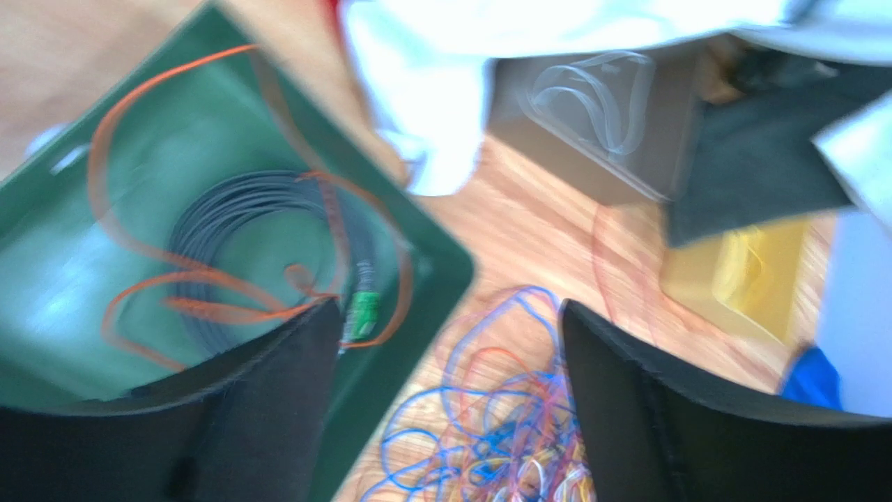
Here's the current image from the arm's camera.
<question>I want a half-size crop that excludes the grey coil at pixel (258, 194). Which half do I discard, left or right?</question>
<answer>Left.</answer>
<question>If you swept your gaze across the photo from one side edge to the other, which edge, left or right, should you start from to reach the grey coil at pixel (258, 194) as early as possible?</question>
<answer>Left.</answer>
